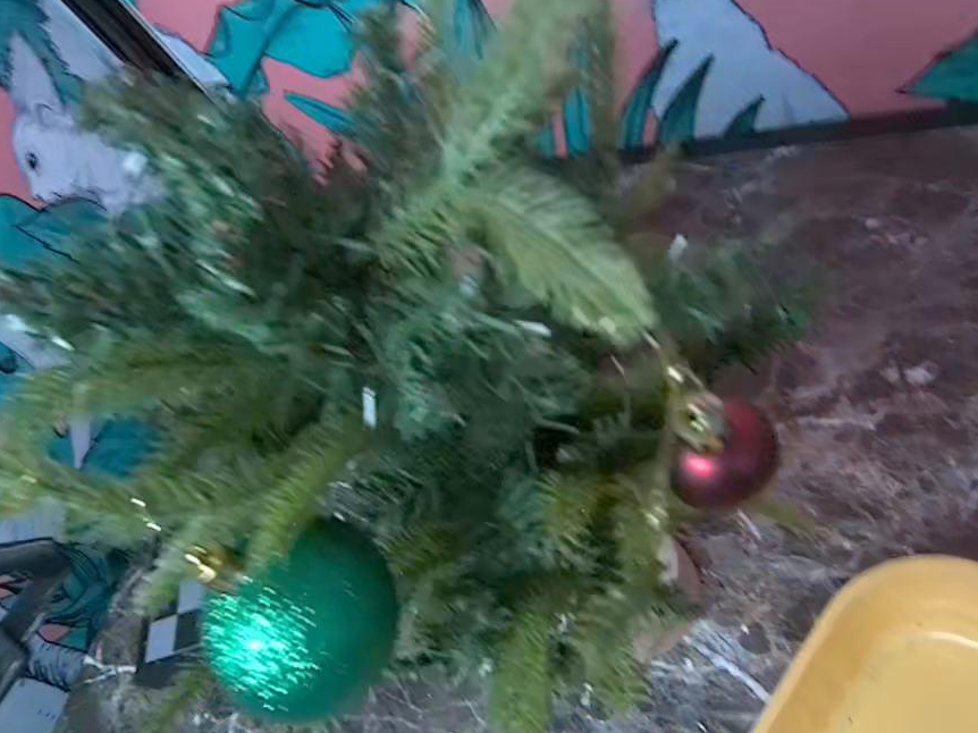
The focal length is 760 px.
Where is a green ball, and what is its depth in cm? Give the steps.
Pixel: (296, 641)
Edges: (229, 693), (389, 570)
Size in pixels = √((389 − 229)² + (693 − 570)²) = 202 px
Actual size ≈ 5.3 cm
Distance from the camera = focal length × actual size ÷ size in pixels = 760 × 5.3 ÷ 202 = 19.9 cm
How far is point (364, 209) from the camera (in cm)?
21.7
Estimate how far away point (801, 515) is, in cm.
44.6
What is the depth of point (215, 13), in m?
0.711
